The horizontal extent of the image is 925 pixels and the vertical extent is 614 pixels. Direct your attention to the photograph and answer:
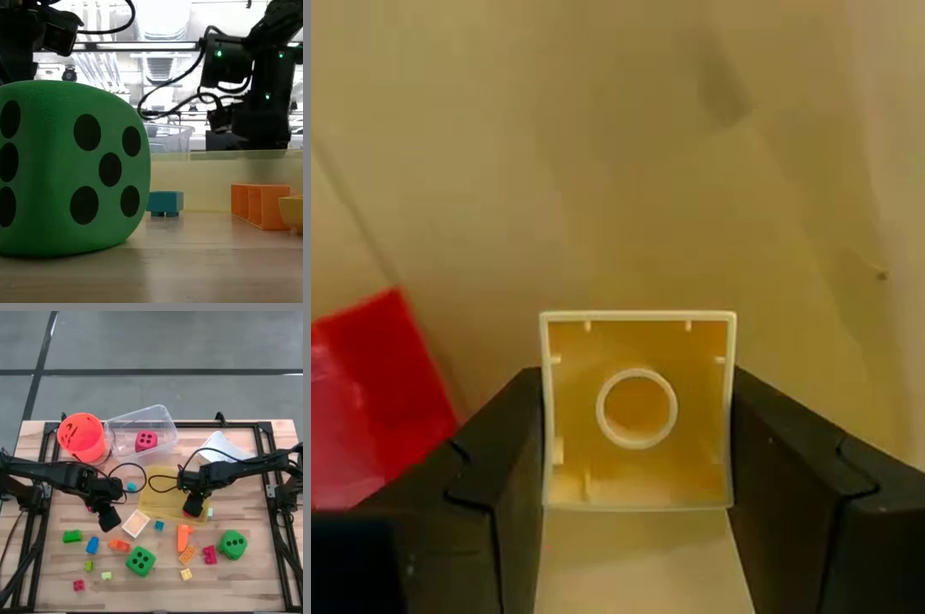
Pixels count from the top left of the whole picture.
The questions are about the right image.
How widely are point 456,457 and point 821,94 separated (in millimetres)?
108

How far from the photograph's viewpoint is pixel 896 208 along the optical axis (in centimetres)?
13.0

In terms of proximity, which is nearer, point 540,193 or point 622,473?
point 622,473

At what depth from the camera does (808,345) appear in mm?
135

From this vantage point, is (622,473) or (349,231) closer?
(622,473)

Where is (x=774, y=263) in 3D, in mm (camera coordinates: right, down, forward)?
(36, -10, 132)

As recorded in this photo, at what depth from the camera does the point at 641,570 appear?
0.140 meters

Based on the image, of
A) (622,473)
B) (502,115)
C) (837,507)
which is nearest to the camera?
(837,507)

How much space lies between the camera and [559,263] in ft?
0.418

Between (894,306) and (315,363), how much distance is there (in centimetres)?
12.7

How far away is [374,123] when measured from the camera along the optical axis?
0.389 feet

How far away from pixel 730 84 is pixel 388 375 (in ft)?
0.314

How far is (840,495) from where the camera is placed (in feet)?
0.206

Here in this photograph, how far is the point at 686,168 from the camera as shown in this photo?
126mm

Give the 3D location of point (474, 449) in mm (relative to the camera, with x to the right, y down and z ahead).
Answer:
(-19, 18, 71)

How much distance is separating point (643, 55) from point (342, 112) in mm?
67

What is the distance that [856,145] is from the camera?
12.7 centimetres
